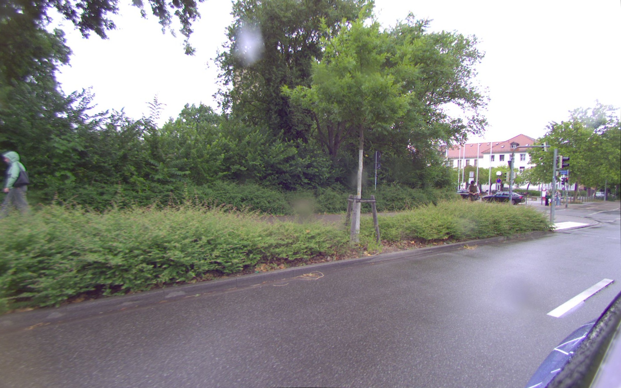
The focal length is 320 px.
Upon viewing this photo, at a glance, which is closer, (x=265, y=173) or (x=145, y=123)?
(x=145, y=123)

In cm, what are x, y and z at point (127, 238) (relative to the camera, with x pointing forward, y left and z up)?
(429, 239, -61)

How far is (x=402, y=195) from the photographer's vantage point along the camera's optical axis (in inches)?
680

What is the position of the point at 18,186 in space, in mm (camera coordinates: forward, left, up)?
(7420, 6652, 78)

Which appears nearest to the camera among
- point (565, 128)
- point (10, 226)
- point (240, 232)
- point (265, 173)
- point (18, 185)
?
point (10, 226)

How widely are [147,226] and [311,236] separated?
113 inches

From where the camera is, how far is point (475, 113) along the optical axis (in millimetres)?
31082

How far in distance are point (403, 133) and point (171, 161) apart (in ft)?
47.0

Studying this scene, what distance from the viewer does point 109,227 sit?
4396mm

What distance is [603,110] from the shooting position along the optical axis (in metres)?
39.2

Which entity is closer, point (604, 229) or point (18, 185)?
point (18, 185)

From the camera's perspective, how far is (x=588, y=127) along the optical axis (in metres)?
38.0

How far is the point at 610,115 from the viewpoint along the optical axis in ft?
129

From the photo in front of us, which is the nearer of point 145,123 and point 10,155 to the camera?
point 10,155

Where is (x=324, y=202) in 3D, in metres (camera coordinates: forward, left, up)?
(14.21, -0.81, -0.53)

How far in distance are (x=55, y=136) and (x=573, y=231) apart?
18.4 m

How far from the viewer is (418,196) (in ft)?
60.0

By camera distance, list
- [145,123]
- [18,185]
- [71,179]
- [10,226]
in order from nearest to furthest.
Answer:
1. [10,226]
2. [18,185]
3. [71,179]
4. [145,123]

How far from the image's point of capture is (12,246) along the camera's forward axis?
356 cm

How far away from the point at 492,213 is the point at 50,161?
1282cm

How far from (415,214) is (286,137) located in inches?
336

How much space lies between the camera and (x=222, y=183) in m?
11.7

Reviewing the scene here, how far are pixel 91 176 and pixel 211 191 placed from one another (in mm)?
3486
